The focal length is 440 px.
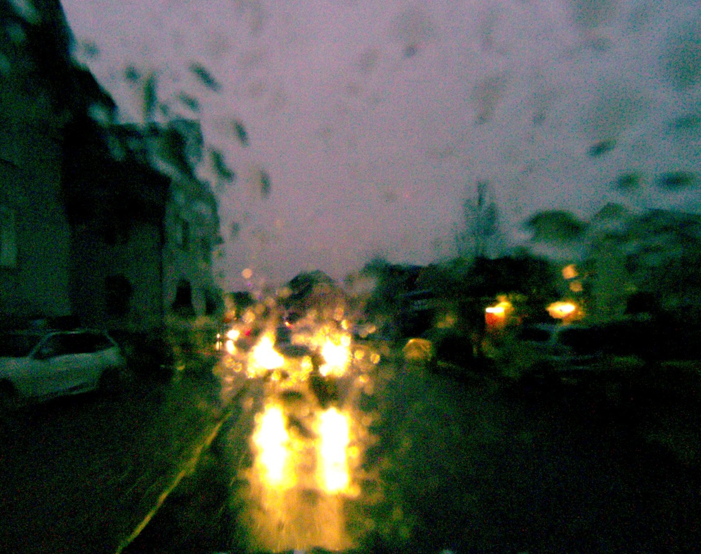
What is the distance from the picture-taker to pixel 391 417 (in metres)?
7.96

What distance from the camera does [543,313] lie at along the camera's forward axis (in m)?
24.3

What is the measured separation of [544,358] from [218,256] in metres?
19.2

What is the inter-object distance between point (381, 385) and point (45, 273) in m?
9.14

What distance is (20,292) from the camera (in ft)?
29.9

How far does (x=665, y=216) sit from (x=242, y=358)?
1211 inches

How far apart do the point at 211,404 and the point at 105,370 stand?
2.32m

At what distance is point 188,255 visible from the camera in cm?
1951

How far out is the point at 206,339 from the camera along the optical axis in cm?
2160

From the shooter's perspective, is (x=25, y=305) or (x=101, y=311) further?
(x=101, y=311)

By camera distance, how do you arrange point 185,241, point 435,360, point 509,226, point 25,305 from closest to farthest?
point 25,305 < point 509,226 < point 435,360 < point 185,241

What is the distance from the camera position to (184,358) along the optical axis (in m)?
18.0

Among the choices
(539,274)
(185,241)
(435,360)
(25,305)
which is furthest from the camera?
(539,274)

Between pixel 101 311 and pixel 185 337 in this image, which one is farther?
pixel 185 337

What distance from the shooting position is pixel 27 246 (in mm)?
9422

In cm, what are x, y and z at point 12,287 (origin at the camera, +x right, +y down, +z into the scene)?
(-744, 21, 890)

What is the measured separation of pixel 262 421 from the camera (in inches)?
296

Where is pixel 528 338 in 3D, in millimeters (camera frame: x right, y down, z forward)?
(4512, 1642, 11738)

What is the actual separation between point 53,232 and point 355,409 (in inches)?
333

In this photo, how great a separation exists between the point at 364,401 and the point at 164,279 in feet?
35.0

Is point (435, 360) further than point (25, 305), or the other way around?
point (435, 360)

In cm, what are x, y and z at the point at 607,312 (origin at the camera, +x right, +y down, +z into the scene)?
(1678, 256, 3093)

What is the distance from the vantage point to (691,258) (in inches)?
1182
